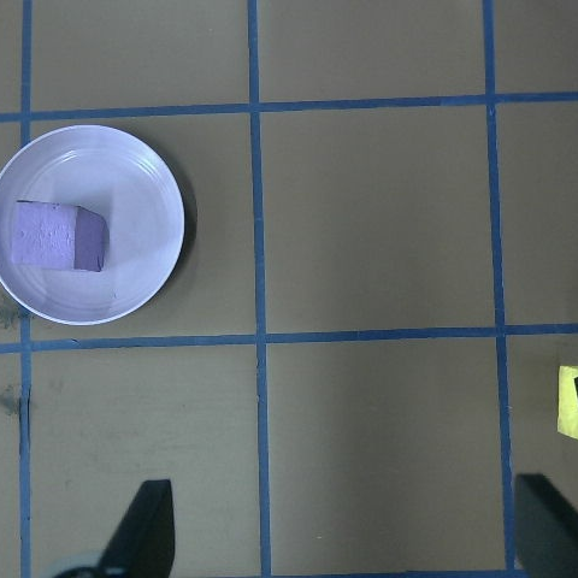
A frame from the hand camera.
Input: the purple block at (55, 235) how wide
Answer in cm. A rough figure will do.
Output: About 6 centimetres, judging by the image.
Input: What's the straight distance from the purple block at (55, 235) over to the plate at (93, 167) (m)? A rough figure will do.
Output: approx 0.10 metres
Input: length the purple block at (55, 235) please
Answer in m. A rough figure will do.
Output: I make the purple block at (55, 235) about 0.08 metres.
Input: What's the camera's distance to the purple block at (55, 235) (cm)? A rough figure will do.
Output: 51 centimetres or so.
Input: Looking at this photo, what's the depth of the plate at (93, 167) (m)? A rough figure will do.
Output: Roughly 0.57 metres from the viewpoint.
